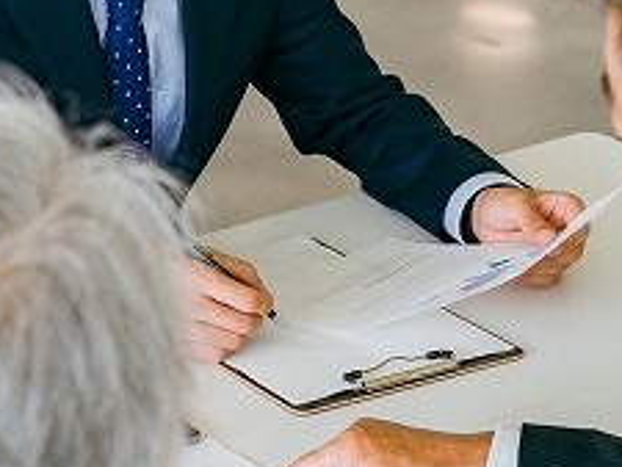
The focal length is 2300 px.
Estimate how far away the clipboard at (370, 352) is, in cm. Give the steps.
Edges: (255, 253), (477, 370)
True size ~ 27.6 cm
Apparent size = sqrt((477 - 255)**2 + (370 - 253)**2) = 251 px
Depth = focal length * true size / apparent size = 2300 * 27.6 / 251 = 252.9 cm
